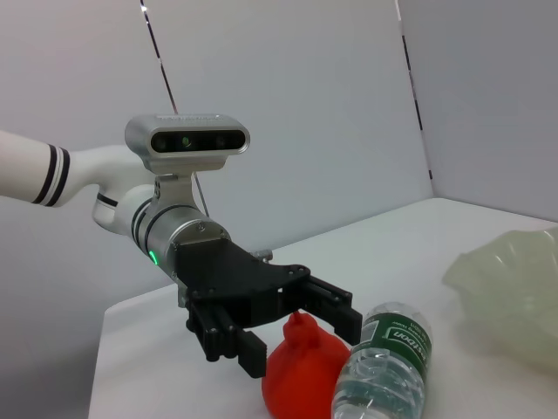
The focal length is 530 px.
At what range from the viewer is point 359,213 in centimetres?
94.1

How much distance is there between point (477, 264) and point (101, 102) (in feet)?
1.94

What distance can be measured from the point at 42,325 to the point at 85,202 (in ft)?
0.67

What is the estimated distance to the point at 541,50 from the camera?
63.2 centimetres

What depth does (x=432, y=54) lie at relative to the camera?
2.766 ft

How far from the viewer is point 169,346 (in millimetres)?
628

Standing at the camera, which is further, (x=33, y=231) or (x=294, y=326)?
(x=33, y=231)

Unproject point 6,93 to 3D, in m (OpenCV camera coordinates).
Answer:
(-0.402, -0.169, 0.770)

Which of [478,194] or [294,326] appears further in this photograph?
[478,194]

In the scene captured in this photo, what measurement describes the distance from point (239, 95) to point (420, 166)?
35.1 centimetres

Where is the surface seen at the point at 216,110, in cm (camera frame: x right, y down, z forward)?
(-11.0, -16.2, 85.2)

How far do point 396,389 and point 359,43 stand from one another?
67.4cm

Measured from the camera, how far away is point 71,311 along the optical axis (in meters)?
0.85

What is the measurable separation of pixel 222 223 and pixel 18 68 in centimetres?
38.0

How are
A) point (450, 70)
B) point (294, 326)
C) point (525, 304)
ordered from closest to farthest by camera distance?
1. point (294, 326)
2. point (525, 304)
3. point (450, 70)

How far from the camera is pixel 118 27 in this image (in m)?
0.79

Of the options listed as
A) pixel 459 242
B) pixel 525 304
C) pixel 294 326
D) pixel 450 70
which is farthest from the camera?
pixel 450 70

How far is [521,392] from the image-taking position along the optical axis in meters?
0.39

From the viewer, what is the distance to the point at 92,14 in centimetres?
78.3

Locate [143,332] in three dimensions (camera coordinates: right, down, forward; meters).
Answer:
(-0.185, 0.159, 0.696)

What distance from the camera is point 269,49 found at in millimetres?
855

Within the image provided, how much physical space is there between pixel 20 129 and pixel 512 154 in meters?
0.71
